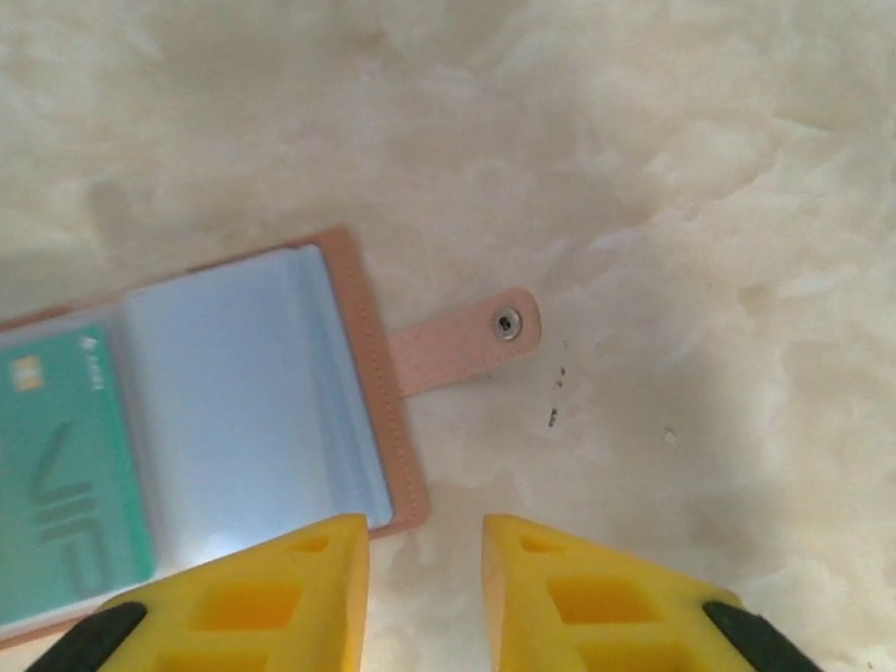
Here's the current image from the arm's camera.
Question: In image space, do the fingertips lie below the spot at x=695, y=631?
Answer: no

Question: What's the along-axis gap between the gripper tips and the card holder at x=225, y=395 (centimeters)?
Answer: ~9.2 cm

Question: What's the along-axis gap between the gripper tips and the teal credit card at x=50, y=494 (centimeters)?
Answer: ~7.5 cm

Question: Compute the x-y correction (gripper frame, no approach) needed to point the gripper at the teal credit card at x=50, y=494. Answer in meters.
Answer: left by 0.120 m and down by 0.057 m

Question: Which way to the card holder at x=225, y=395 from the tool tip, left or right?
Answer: left

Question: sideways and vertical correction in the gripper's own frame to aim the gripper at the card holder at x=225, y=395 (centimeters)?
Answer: left by 6.5 cm and down by 3.1 cm

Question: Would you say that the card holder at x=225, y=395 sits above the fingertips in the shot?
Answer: yes

